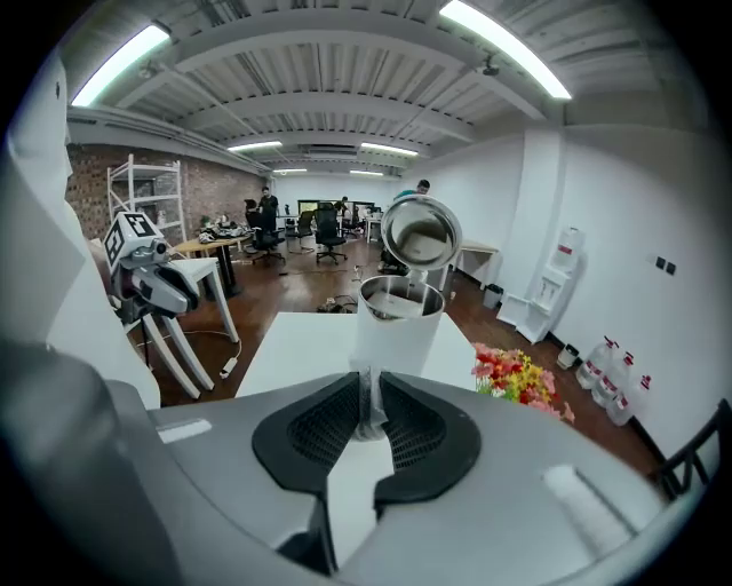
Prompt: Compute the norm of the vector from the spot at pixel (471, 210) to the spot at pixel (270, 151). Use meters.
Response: approx. 5.924 meters

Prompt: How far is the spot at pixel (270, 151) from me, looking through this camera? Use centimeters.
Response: approx. 413.6 centimeters

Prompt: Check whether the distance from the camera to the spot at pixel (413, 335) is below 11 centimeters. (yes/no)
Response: no

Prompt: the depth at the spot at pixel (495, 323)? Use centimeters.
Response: approx. 187.9 centimeters

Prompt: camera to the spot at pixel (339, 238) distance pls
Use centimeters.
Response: approx. 352.9 centimeters

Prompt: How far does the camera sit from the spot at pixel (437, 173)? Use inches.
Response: approx. 151.6 inches

